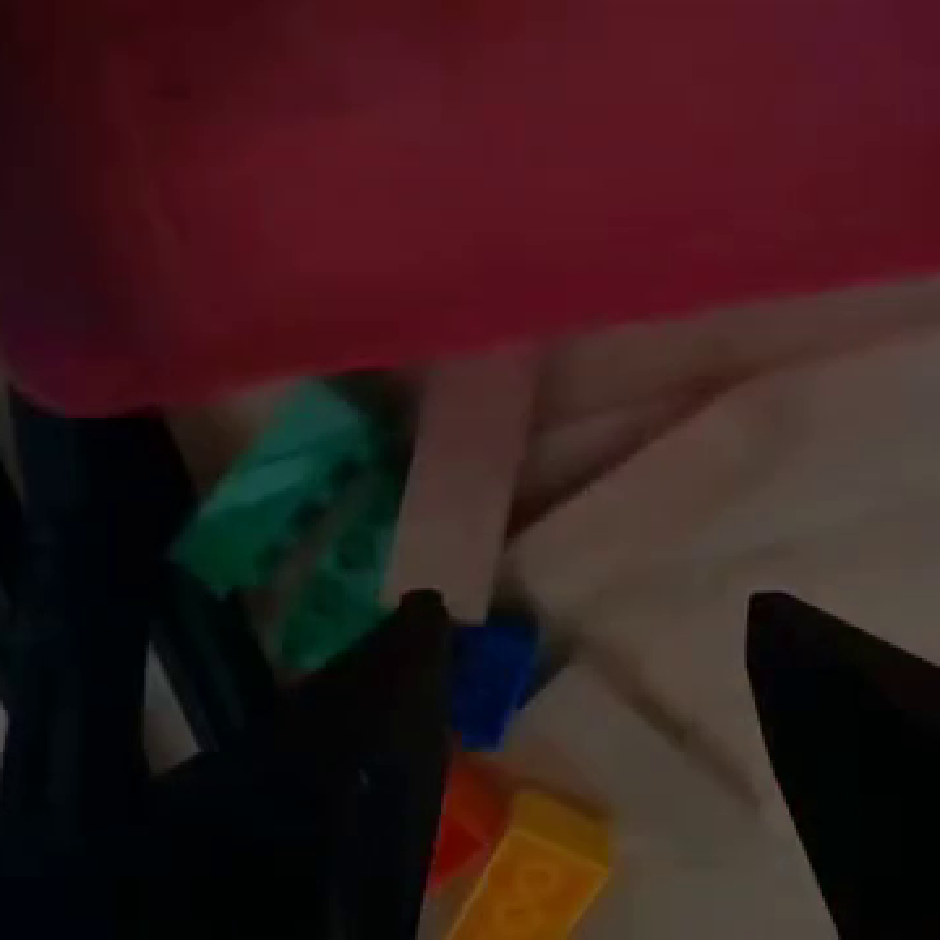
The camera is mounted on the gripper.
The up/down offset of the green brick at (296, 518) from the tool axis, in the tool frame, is 1.1 inches down.
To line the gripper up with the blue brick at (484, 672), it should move 0.9 inches left and 3.0 inches down.
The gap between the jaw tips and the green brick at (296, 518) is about 5.1 inches.
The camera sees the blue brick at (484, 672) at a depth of 9.2 inches.
